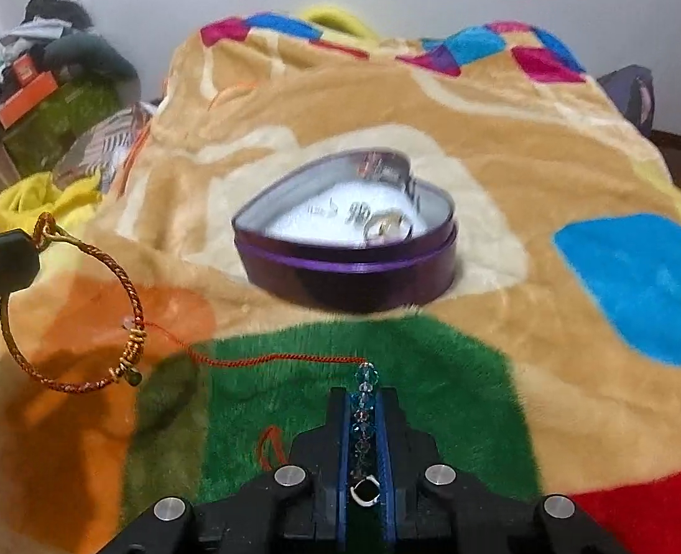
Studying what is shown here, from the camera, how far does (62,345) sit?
0.144 m

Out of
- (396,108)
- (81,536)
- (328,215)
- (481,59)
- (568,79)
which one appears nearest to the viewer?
(81,536)

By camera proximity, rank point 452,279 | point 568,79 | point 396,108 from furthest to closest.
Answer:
1. point 568,79
2. point 396,108
3. point 452,279

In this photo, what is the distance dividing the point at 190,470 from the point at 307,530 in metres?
0.081

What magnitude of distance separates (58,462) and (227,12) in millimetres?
1588

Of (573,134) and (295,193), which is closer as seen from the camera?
(295,193)

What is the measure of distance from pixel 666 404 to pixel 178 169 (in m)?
0.330

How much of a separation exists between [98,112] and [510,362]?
6.172ft

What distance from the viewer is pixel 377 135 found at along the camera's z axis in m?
0.261

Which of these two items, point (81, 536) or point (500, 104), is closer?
point (81, 536)

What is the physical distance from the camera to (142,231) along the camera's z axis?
232mm

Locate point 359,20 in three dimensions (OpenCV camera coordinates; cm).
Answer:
(5.8, -93.9, 117.4)

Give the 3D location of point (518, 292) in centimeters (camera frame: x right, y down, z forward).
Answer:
(7.6, 0.6, 15.2)

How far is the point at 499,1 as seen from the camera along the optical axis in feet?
3.315

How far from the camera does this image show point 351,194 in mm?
209

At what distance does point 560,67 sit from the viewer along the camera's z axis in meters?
0.493

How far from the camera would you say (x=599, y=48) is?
1017mm

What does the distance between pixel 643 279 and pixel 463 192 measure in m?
0.111

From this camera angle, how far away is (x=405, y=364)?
136 millimetres

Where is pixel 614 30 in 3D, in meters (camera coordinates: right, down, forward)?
(0.996, -0.955, 0.934)

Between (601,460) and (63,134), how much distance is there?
5.078 ft

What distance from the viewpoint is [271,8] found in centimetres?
117.7

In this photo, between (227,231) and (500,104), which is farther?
(500,104)
